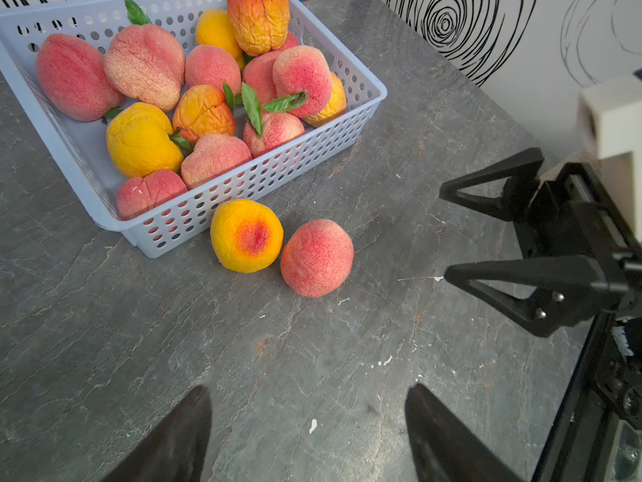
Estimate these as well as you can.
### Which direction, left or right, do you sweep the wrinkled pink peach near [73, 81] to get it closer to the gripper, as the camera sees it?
Right.

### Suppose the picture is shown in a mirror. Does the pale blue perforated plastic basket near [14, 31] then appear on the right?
Yes.

